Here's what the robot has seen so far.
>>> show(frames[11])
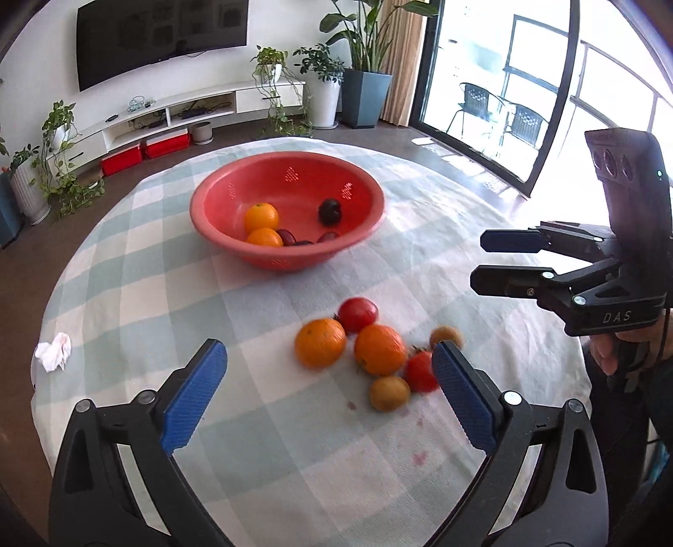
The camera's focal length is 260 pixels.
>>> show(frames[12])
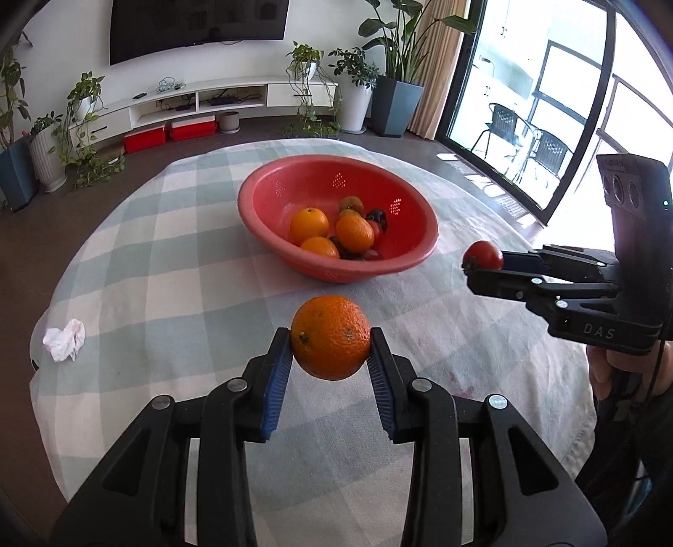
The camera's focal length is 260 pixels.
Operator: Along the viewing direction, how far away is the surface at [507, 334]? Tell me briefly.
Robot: Somewhere near 8.6 inches.
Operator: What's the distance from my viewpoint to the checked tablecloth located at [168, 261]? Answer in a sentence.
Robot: It's 8.6 inches away.
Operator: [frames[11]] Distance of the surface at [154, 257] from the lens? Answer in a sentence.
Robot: Its depth is about 9.6 inches.
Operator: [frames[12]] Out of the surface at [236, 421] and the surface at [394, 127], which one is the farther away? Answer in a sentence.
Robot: It would be the surface at [394, 127].
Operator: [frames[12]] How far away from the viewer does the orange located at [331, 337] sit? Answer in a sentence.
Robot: It's roughly 3.9 inches from the lens.
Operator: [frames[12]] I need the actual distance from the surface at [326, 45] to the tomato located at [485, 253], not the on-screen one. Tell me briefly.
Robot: About 89.4 inches apart.
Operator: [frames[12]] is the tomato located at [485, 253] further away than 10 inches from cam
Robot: No
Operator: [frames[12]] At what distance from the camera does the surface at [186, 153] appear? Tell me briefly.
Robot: Around 55.0 inches.
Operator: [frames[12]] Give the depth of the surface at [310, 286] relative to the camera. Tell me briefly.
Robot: Roughly 9.0 inches.
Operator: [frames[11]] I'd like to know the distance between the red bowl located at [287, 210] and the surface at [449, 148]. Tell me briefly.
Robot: About 91.7 inches apart.
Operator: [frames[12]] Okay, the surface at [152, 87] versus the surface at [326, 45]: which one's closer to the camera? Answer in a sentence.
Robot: The surface at [152, 87] is nearer.
